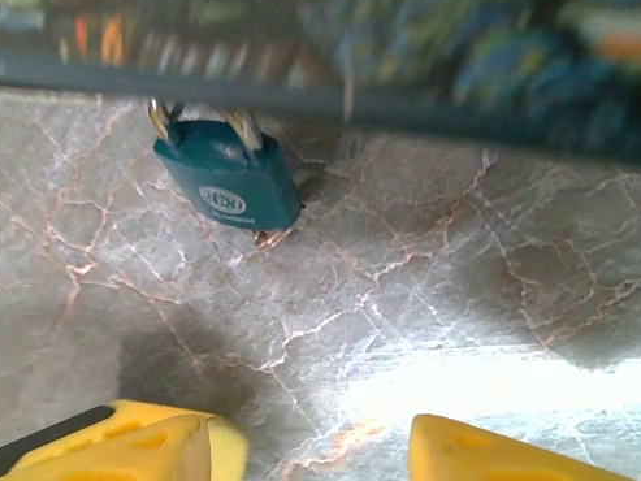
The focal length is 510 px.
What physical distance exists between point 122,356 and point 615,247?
14.7cm

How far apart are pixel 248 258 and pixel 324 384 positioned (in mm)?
40

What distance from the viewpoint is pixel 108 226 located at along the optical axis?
0.15 metres

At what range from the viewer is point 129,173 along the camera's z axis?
5.71 inches

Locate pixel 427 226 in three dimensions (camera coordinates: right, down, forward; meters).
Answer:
(0.024, -0.003, 0.113)

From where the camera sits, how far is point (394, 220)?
0.380 feet

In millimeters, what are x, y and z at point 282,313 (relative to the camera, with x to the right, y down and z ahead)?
(-10, 20, 136)

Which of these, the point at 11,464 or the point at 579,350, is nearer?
the point at 579,350

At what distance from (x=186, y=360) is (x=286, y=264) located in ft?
0.17

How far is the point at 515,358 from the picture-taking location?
0.371 ft

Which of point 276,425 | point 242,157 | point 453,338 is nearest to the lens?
point 242,157

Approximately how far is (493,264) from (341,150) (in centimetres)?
4.2

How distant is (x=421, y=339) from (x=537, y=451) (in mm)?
47

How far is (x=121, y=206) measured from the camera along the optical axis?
0.492 ft

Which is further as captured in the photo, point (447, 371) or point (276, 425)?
point (276, 425)

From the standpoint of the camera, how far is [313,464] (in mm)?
147

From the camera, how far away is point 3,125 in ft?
0.53

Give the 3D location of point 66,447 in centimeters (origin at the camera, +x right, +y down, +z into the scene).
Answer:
(-6.8, 5.5, 13.2)

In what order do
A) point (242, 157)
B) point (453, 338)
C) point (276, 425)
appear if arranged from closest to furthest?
point (242, 157)
point (453, 338)
point (276, 425)

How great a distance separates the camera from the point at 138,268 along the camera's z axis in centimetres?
15.4

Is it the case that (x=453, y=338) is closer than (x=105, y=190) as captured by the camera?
Yes

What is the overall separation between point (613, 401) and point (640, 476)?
0.060ft

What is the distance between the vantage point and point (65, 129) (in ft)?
0.49
